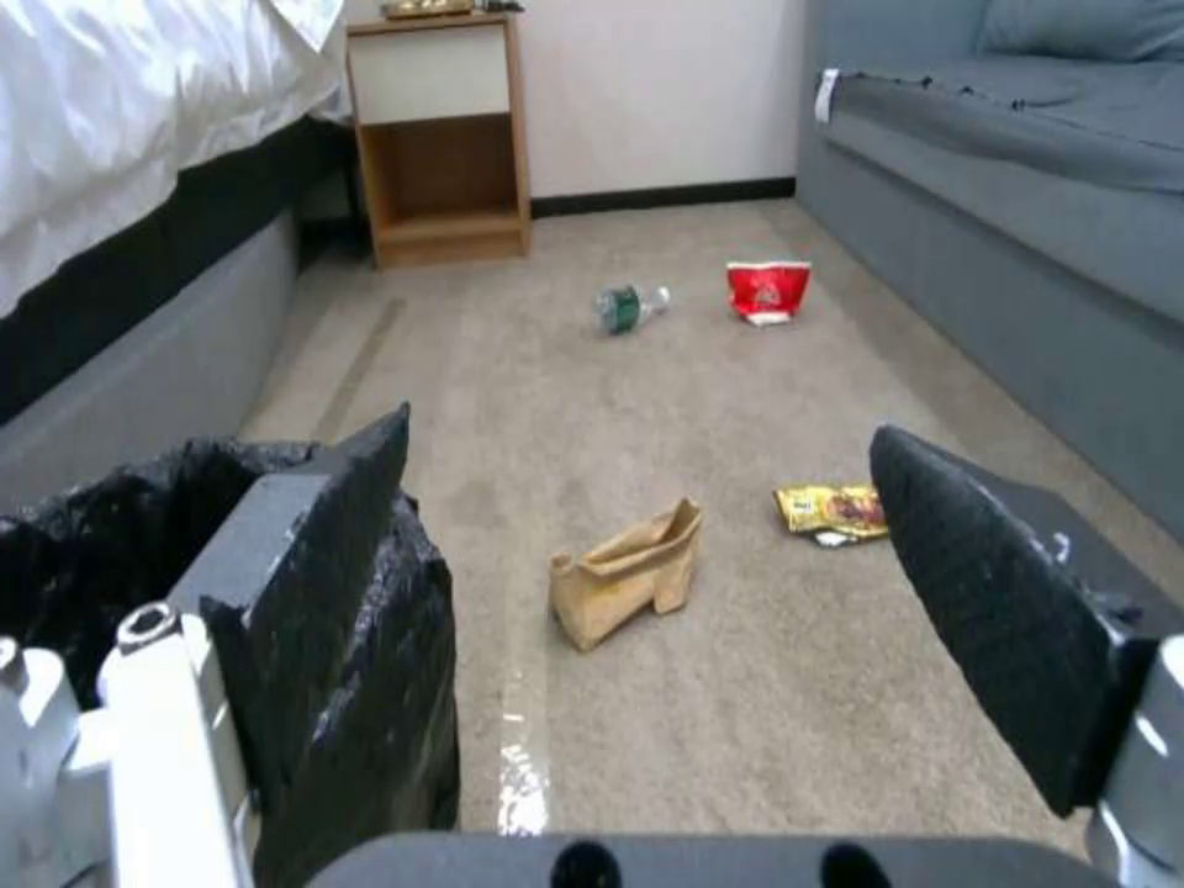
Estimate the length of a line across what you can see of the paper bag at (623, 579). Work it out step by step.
Real size ≈ 16.9 cm
Endpoints: (553, 612), (697, 546)
Apparent size = √((697 − 553)² + (612 − 546)²) = 158 px
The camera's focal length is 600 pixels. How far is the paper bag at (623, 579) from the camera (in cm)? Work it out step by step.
Distance = focal length × real size / apparent size = 600 × 16.9 / 158 = 64.2 cm
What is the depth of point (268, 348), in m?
1.09
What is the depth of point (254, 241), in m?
1.09
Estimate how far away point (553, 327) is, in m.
1.23
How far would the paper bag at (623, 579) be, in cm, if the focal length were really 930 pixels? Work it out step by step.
Distance = focal length × real size / apparent size = 930 × 16.9 / 158 = 99.5 cm
